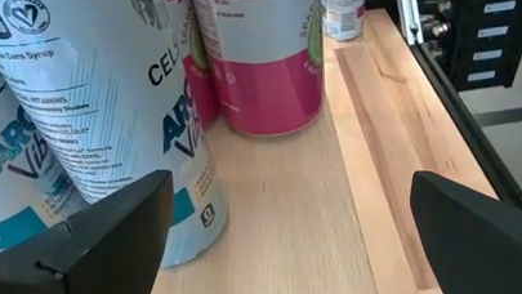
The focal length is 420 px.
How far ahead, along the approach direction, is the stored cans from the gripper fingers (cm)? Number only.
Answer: 1.5
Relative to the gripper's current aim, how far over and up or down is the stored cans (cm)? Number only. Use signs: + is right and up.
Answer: (-6.3, 3.4)
